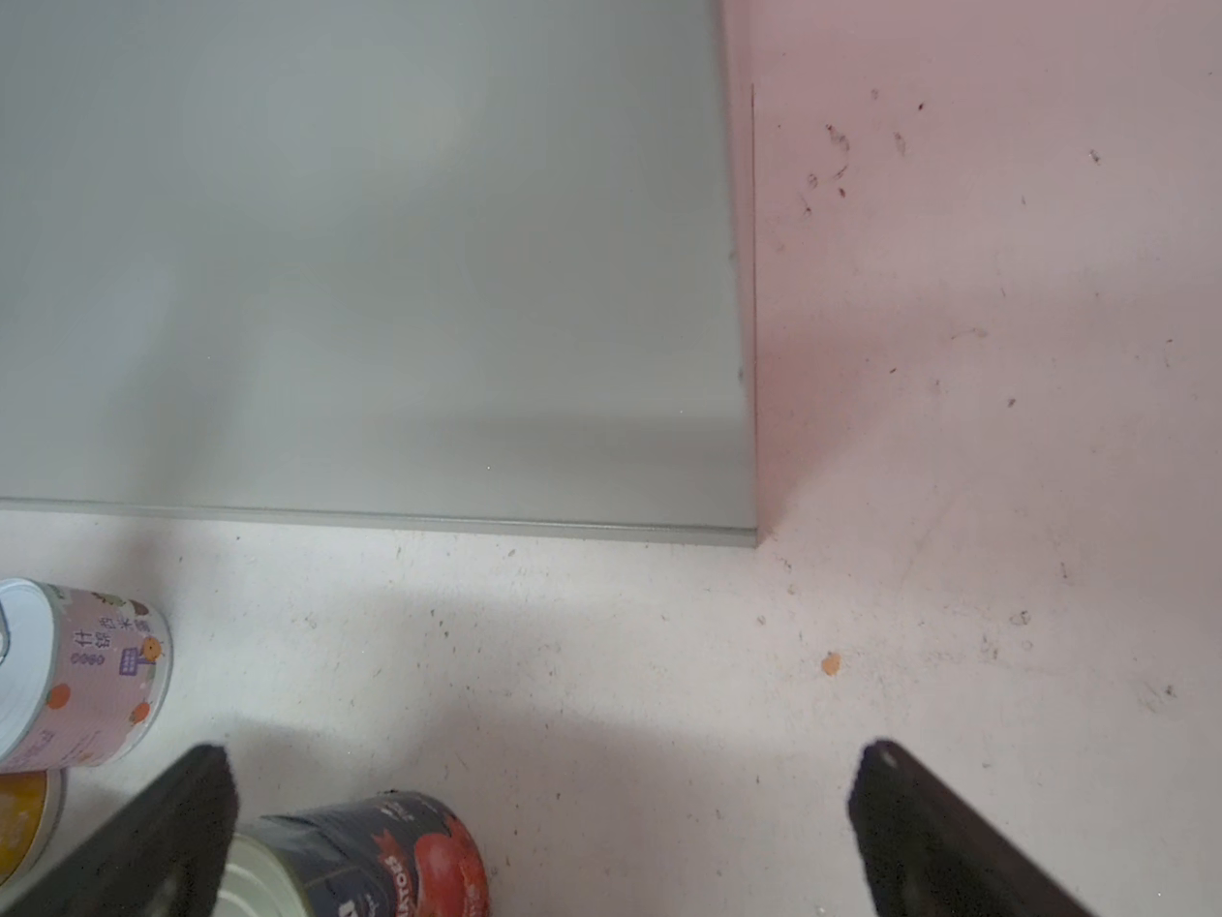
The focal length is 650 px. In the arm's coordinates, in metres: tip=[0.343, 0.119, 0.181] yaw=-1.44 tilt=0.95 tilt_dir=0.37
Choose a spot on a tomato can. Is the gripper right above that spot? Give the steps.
Tomato can: pixel (356, 887)
Where the gripper would land: (677, 753)
Error right in the image ≈ -0.079 m
Error up in the image ≈ -0.029 m
Image right, in the arm's axes = (cos(yaw), sin(yaw)) = (cos(-1.44), sin(-1.44)) = (0.130, -0.991)
Image up, in the arm's axes = (-sin(yaw), cos(yaw)) = (0.991, 0.130)
Move = error right × image right + error up × image up = -0.079 × (0.130, -0.991) + (-0.029) × (0.991, 0.130) = (-0.039, 0.075) m
Goal = tip + move = (0.343, 0.119) + (-0.039, 0.075) = (0.304, 0.194) m
Distance to move = √((-0.039)² + 0.075²) = 0.085 m
Lined up (within 0.02 m)? 0.085 ≥ 0.02, so no
